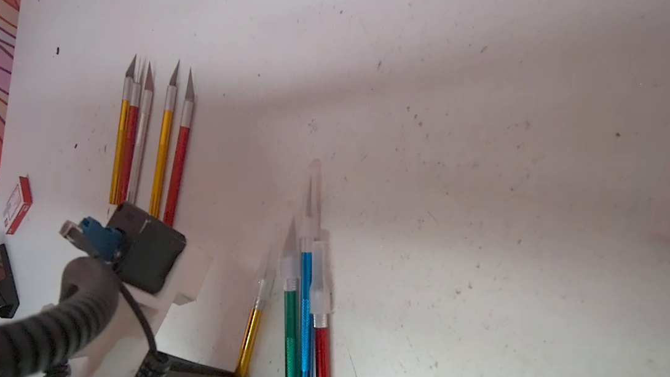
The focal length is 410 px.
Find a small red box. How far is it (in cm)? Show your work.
Location: (19, 203)
Endpoints: (6, 229), (29, 183)
Size in the image = sqrt((29 - 6)^2 + (229 - 183)^2) = 51 px
Actual size ≈ 6.7 cm
Depth = focal length * actual size / size in the image = 410 * 6.7 / 51 = 53.9 cm
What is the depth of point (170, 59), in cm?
36.5
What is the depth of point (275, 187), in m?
0.283
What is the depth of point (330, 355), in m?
0.248
